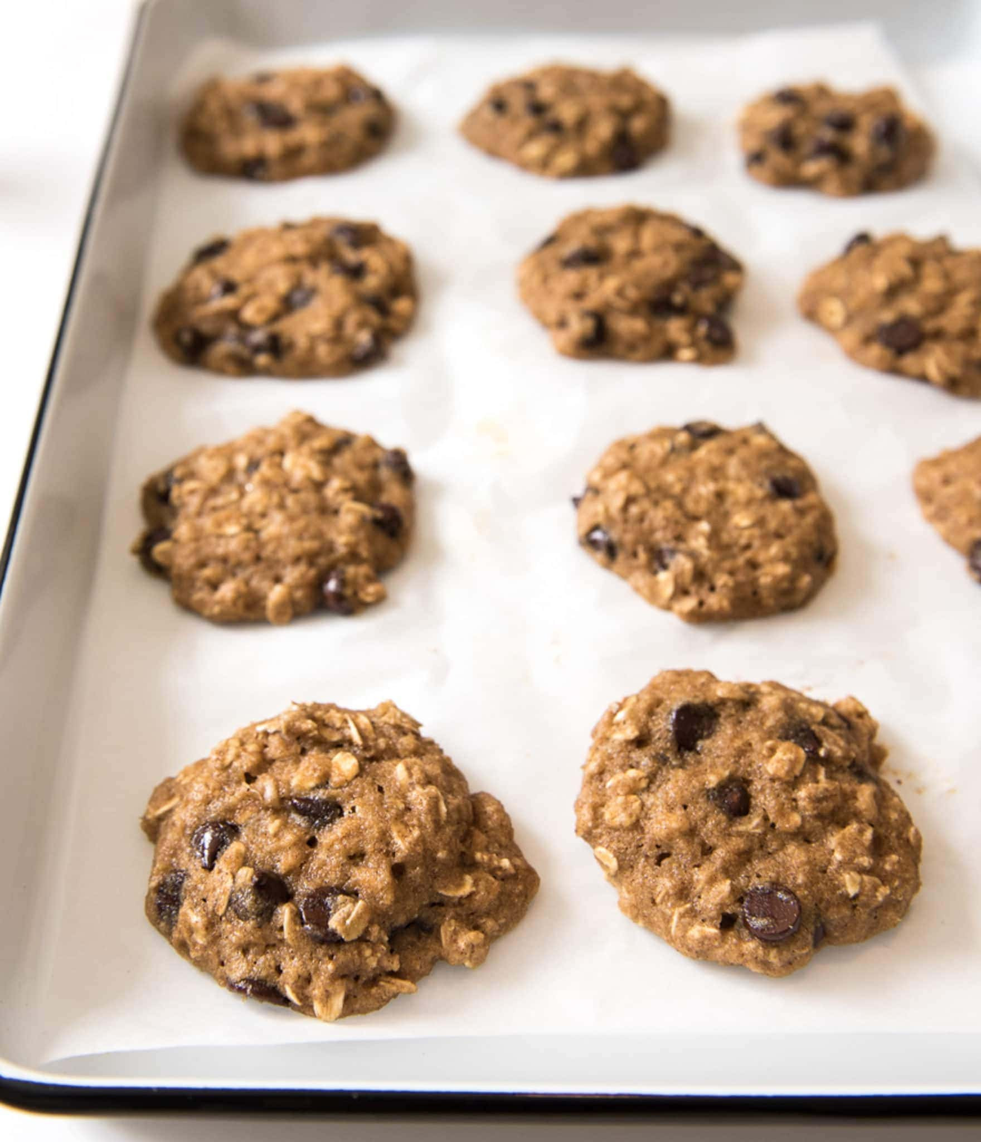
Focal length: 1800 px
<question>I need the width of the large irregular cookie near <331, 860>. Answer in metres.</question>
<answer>0.07 metres.</answer>
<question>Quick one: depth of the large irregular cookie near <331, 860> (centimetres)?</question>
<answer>34 centimetres.</answer>
